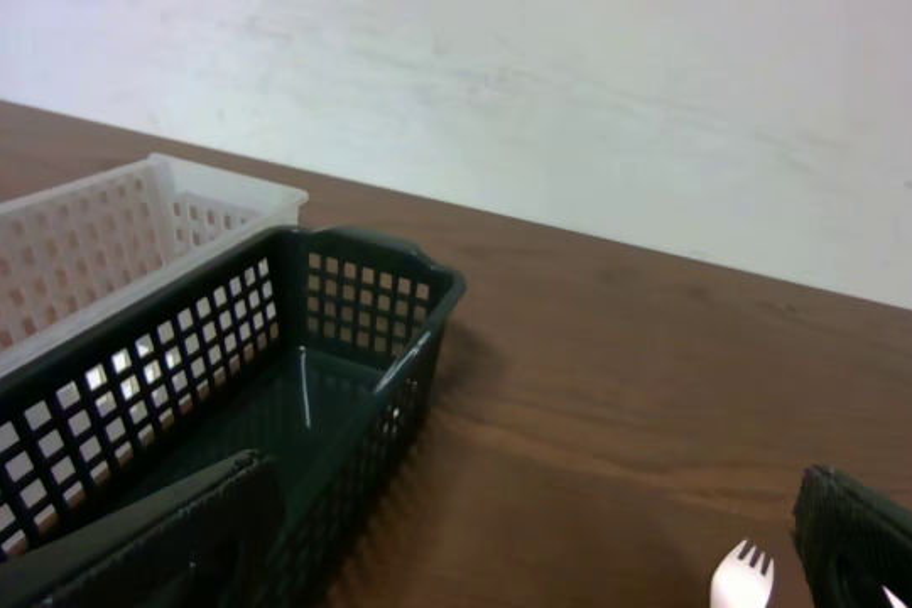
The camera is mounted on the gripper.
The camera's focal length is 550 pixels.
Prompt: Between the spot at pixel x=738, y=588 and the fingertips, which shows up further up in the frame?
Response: the fingertips

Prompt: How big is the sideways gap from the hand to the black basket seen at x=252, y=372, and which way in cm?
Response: left 17.2 cm

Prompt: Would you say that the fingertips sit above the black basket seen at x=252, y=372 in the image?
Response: no

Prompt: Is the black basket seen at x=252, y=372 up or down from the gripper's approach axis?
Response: down

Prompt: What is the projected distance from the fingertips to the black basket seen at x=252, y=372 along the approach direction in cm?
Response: 21.0 cm

